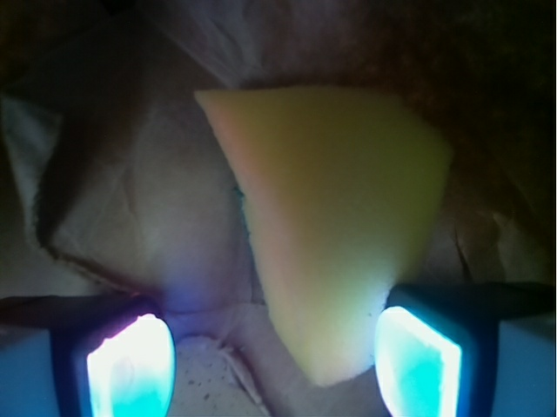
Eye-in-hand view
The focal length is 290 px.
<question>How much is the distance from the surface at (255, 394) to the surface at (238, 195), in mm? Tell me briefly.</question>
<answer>Straight line: 55 millimeters.</answer>
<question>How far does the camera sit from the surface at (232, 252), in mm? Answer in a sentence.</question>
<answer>The camera is 76 millimeters from the surface at (232, 252).</answer>
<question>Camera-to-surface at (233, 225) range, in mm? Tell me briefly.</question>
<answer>Looks like 76 millimeters.</answer>
